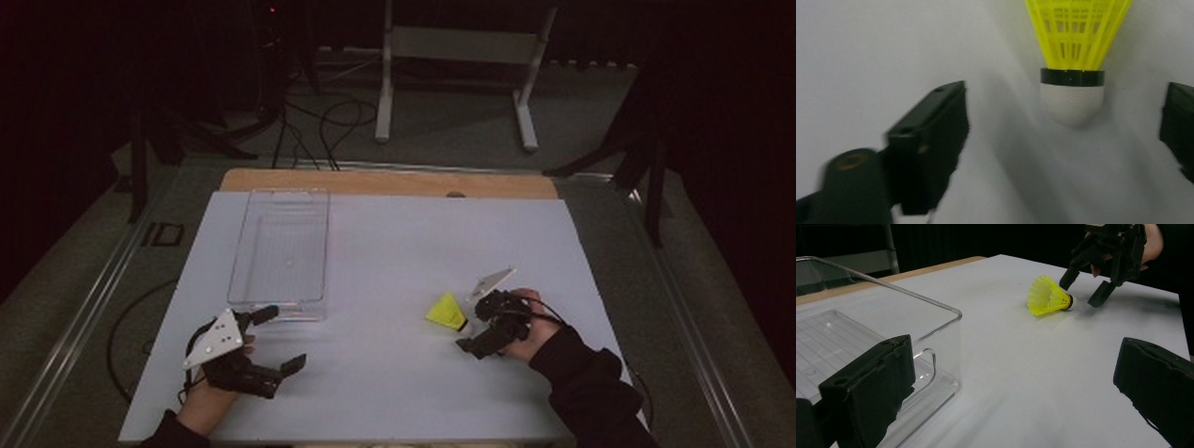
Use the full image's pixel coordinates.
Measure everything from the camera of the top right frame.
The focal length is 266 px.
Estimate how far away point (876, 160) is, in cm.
6.0
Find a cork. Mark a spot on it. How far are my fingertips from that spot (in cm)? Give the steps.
Where the fingertips would meet: at (1058, 103), depth ≈ 11.2 cm
Cork: at (1072, 101), depth ≈ 10.1 cm
Ahead = object depth − fingertip depth = 10.1 − 11.2 = -1.1 cm
Right of the fingertips ≈ 0.5 cm
Down from the fingertips ≈ -0.2 cm
Distance = √(ahead² + right² + down²) = √((-1.1)² + 0.5² + (-0.2)²) = 1.2 cm
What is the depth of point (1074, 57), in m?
0.099
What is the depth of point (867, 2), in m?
0.136
